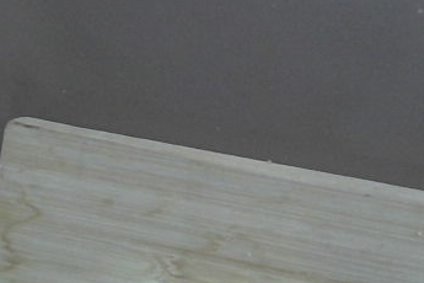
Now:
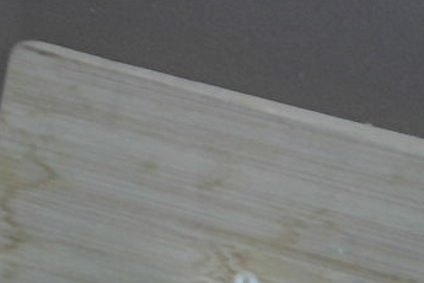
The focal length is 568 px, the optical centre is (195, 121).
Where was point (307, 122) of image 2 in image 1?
[218, 163]
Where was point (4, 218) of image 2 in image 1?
[4, 247]
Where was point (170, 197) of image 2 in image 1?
[124, 223]
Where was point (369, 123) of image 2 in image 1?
[269, 160]
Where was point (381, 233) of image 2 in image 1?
[277, 239]
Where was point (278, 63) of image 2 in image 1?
[200, 120]
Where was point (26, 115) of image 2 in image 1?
[17, 170]
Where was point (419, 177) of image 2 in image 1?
[300, 197]
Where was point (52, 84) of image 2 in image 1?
[34, 147]
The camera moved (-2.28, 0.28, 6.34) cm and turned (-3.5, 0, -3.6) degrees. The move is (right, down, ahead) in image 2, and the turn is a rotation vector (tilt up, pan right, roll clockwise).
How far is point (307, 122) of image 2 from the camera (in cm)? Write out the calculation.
Same point in image 1: (218, 163)
Lens distortion: small
Without the rotation = (218, 163) rotated by (3.5, 0, 3.6) degrees = (216, 130)
Parallax in x = 216 - 307 = -91 px
Pixels from centre = 216 - 195 = 21 px
Depth = (focal length * move right - pixels from centre * move ahead) / parallax = (568 * (-2.28) - 21 * 6.34) / (-91) = (-1295.04 - 133.14) / (-91) = -1428.18 / (-91) = 15.7 cm
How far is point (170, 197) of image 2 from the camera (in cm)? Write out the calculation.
Same point in image 1: (124, 223)
Lens distortion: small
Without the rotation = (124, 223) rotated by (3.5, 0, 3.6) degrees = (119, 183)
Parallax in x = 119 - 170 = -51 px
Pixels from centre = 119 - 195 = -76 px
Depth = (focal length * move right - pixels from centre * move ahead) / parallax = (568 * (-2.28) - (-76) * 6.34) / (-51) = (-1295.04 - (-481.84)) / (-51) = -813.2 / (-51) = 15.9 cm
